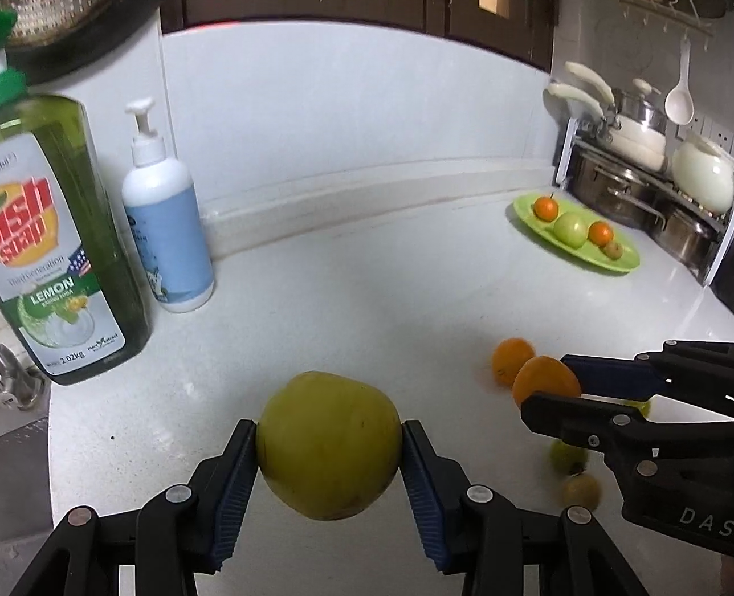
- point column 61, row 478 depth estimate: 0.146 m
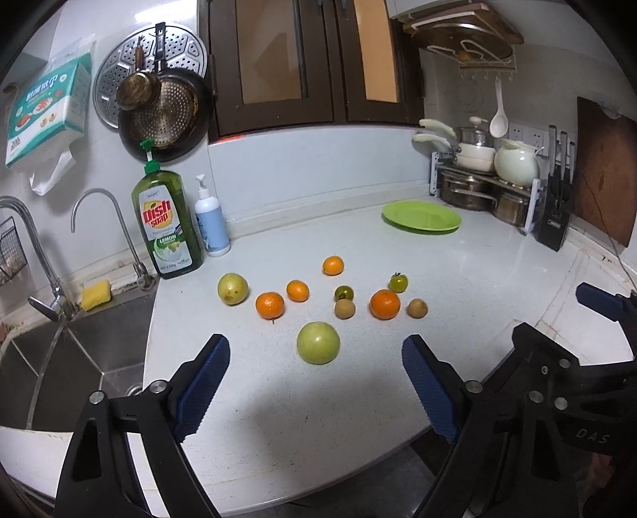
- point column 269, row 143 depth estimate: 0.541 m
